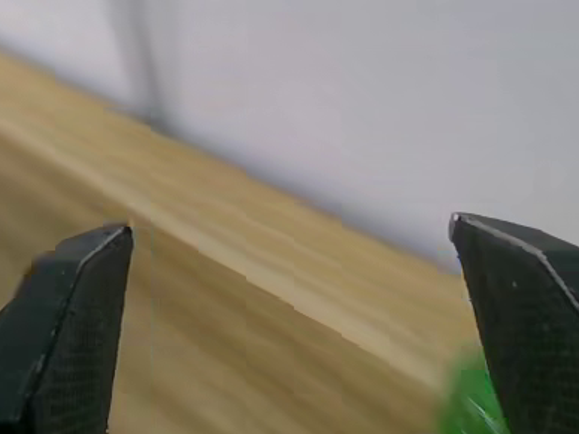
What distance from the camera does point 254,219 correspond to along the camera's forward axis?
0.969ft

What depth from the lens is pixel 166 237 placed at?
0.926 feet

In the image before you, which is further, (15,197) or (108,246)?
(15,197)

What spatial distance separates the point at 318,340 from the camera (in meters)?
0.24

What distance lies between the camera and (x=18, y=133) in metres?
0.34

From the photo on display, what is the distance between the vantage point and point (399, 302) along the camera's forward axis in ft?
0.86

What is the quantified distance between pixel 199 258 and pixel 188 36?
0.14 metres

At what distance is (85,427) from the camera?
74mm

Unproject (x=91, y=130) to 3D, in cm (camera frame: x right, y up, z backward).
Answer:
(-12.0, 5.2, -34.5)

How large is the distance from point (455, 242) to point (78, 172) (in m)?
0.25

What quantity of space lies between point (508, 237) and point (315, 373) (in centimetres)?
15.8

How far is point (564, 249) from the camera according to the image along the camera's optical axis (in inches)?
3.20

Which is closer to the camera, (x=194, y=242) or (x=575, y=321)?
(x=575, y=321)

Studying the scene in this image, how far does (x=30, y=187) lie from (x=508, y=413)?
0.916 ft

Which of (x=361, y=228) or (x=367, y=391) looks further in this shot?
(x=361, y=228)

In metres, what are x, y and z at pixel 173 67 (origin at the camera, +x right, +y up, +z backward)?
(-0.072, 0.093, -0.358)

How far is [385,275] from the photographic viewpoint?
0.895 ft

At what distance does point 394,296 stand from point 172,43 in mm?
201

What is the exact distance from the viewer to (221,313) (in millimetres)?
252

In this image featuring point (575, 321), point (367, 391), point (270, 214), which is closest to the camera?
point (575, 321)

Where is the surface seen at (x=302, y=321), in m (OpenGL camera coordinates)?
(0.005, -0.044, -0.252)

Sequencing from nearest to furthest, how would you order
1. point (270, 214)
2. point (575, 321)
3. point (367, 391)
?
1. point (575, 321)
2. point (367, 391)
3. point (270, 214)

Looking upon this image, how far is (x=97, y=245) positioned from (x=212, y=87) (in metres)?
0.28
